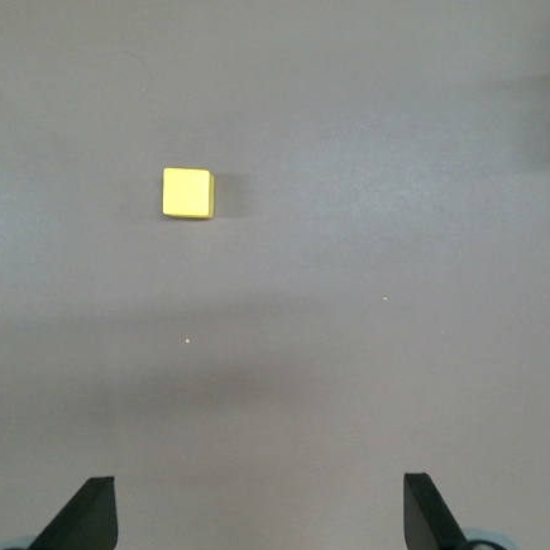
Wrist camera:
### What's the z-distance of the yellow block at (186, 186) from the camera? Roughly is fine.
53 cm

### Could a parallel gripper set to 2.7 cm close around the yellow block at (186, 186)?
No

